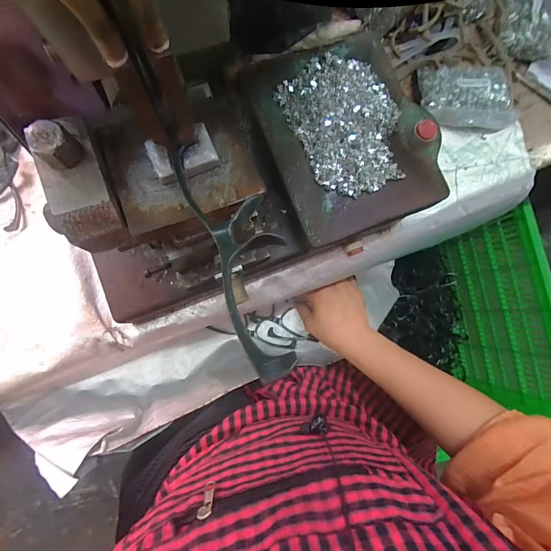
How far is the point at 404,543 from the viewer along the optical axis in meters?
0.18

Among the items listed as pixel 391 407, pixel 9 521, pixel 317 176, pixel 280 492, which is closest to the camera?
pixel 280 492

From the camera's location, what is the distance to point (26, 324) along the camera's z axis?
1.137 feet

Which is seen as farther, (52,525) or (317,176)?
(52,525)

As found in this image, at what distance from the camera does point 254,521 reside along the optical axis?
0.21 m

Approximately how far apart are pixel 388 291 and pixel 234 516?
58.4cm

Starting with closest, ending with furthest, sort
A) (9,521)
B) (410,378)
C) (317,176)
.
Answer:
1. (317,176)
2. (410,378)
3. (9,521)

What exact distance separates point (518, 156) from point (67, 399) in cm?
69.3

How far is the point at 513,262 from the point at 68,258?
1425mm

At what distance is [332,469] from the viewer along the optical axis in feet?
0.76

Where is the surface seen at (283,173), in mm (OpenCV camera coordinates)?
(8, -99, 311)

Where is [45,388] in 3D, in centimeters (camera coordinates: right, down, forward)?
(-29.9, 14.6, 41.5)

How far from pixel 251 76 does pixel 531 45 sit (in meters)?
0.42

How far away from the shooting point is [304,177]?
1.056ft

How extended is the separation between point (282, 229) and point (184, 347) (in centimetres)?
26.5

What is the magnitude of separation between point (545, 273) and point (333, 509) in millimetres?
1302

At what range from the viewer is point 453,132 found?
430mm

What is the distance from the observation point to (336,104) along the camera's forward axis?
1.068ft

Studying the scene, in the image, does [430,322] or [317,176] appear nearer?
[317,176]

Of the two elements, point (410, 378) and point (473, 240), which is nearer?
point (410, 378)

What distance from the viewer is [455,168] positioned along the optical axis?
1.392ft

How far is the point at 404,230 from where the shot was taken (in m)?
0.41

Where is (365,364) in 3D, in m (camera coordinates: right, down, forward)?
(0.112, 0.110, 0.398)
